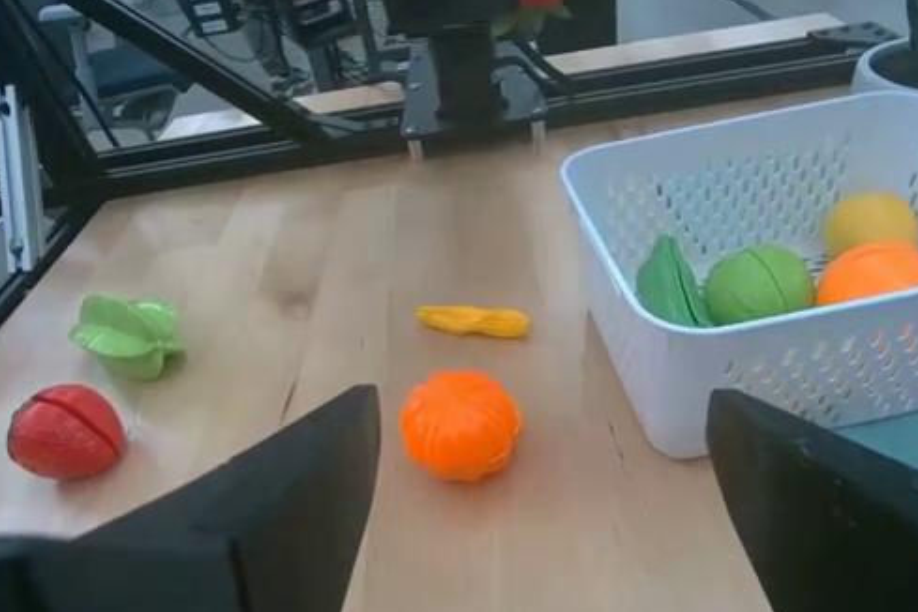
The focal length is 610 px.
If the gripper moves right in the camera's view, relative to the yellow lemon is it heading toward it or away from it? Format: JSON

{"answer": "toward it"}

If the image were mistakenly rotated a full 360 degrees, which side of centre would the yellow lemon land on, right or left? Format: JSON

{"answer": "right"}

